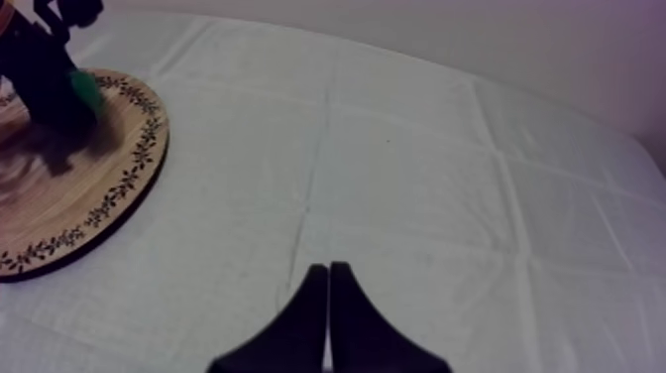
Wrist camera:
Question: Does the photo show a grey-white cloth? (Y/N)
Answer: Y.

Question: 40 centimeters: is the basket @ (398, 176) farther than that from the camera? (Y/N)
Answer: Not in the image.

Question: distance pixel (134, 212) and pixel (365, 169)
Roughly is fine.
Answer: 23 centimeters.

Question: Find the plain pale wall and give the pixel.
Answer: (477, 41)

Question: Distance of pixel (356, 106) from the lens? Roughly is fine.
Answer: 47 centimeters.

